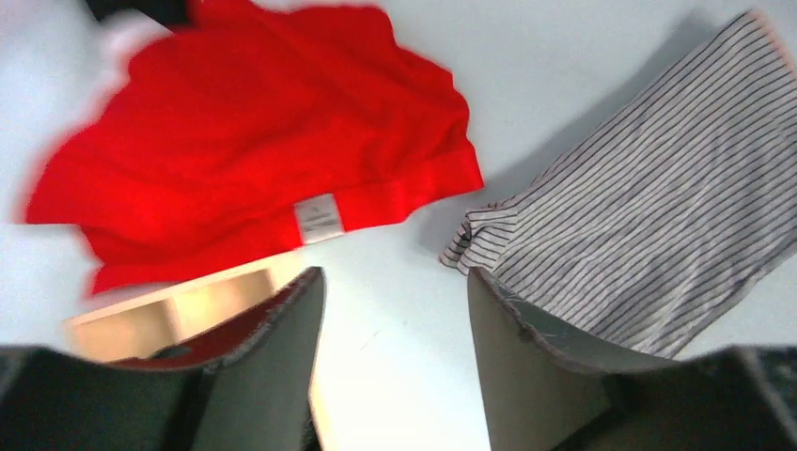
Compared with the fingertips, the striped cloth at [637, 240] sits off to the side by 18.4cm to the right.
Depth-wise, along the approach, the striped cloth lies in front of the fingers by 10.9cm.
